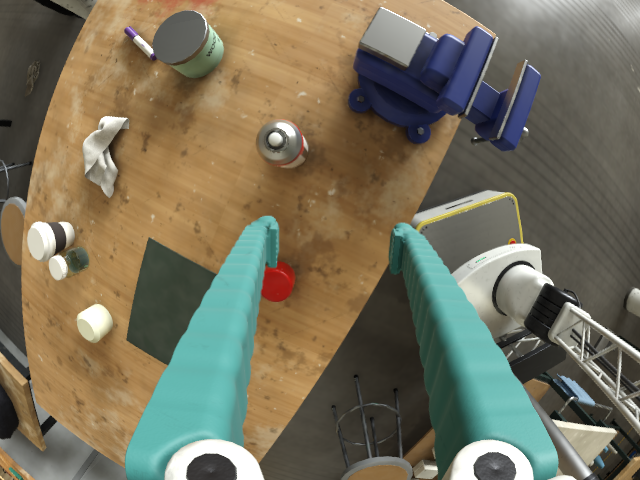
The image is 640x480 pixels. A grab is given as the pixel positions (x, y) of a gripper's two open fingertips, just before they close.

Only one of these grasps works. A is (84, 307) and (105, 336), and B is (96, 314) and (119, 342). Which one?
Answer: A

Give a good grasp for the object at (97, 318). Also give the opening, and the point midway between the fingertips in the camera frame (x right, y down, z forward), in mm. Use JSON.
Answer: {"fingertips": [[84, 308], [104, 338]], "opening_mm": 90, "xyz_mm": [-560, 207, 567]}

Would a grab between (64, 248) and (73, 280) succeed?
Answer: Yes

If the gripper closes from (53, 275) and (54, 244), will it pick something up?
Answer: No

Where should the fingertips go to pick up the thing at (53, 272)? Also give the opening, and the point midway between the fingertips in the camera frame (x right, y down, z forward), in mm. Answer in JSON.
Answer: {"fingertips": [[64, 248], [65, 282]], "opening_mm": 84, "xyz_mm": [-588, 60, 505]}

